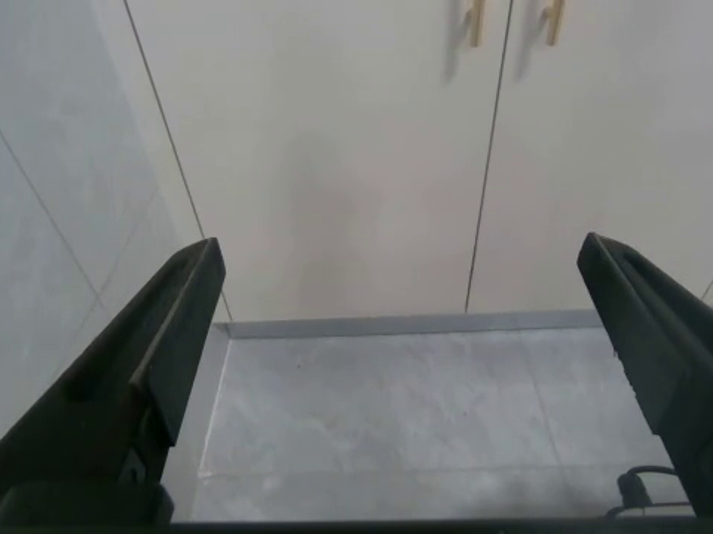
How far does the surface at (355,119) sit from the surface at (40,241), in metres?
0.347 m
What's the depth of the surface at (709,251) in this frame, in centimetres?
74.5 cm
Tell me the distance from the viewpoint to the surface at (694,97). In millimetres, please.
576 mm
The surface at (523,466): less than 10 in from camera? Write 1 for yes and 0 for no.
0
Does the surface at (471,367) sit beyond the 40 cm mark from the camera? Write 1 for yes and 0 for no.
1
